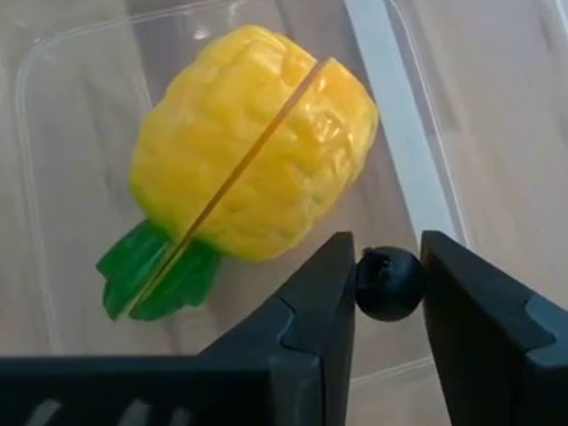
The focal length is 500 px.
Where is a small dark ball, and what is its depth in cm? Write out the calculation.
Location: (388, 267)
Endpoints: (390, 248), (390, 319)
Apparent size = 319 - 248 = 71 px
Real size: about 1.4 cm
Depth = focal length * real size / apparent size = 500 * 1.4 / 71 = 9.9 cm
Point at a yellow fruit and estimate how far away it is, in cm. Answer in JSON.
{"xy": [222, 103], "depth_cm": 10.8}
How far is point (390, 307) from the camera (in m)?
0.096
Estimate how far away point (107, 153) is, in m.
0.144
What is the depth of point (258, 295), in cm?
14.0
